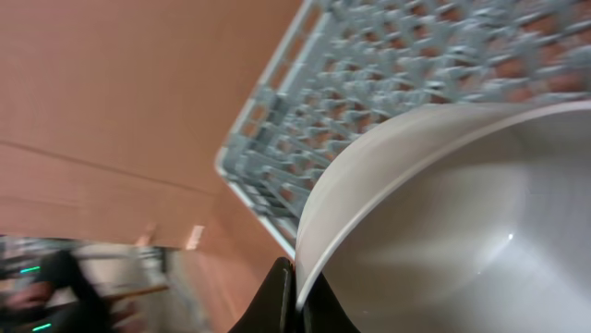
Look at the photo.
Q: Distance of the spot at (320, 111) from the lens in centimeters?
A: approximately 50.0cm
Q: Give me the direct distance from the spot at (210, 229) to the spot at (324, 285). Give it in centimeters.
A: approximately 63.0cm
Q: What is the depth value of the spot at (324, 285) in centimeters?
A: approximately 7.5cm
